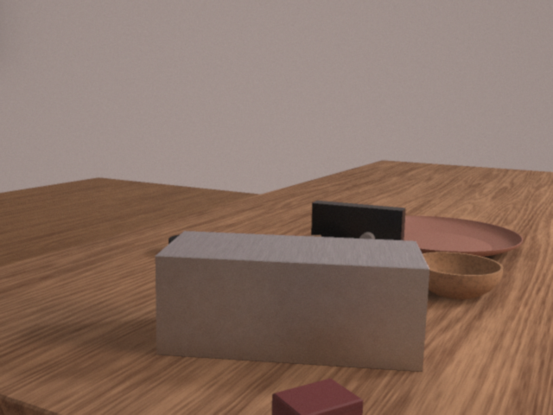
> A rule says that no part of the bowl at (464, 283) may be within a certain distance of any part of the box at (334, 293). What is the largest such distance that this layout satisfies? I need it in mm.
93 mm
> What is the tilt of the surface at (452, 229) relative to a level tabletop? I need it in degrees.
15 deg
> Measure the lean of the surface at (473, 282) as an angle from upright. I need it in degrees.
9 deg
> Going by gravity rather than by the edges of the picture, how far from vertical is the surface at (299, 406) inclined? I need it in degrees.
89 deg
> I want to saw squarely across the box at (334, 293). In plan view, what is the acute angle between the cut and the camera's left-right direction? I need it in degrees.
84 deg
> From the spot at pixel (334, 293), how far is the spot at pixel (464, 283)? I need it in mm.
227 mm
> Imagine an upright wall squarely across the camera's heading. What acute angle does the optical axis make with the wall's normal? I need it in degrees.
10 deg
